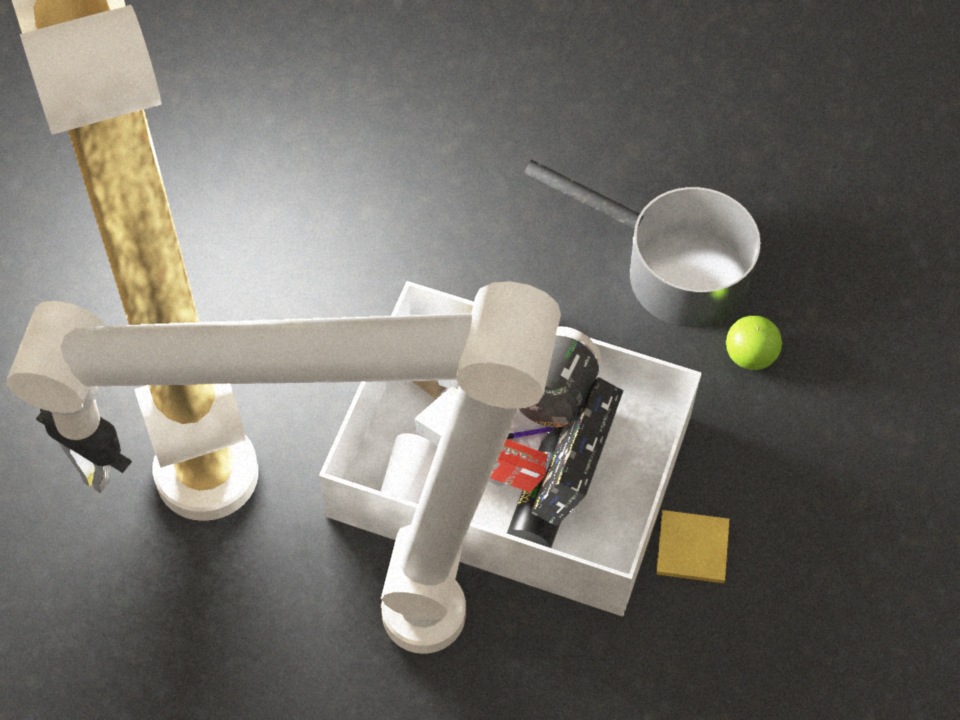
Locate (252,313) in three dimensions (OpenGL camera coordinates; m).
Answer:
(-0.312, 0.064, -2.387)

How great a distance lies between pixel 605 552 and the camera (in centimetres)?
221.2

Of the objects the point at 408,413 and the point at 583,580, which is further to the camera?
the point at 408,413

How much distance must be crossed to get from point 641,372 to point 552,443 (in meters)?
0.150

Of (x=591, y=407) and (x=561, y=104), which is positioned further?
(x=561, y=104)

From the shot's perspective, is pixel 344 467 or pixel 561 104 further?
pixel 561 104

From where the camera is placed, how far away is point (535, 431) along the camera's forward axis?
228.9cm

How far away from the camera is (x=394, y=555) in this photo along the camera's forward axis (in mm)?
2045

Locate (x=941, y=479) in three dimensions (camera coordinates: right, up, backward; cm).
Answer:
(60.3, -15.6, -227.3)

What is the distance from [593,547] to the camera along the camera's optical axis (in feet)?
7.267

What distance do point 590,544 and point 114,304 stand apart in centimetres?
73.6

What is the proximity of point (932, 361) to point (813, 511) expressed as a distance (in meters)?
0.290

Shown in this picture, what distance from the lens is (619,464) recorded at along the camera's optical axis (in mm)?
2275

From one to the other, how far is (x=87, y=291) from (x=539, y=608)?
0.771 metres

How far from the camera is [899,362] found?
236.1 cm

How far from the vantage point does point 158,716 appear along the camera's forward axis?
2.100 meters

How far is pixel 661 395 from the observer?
2284 mm
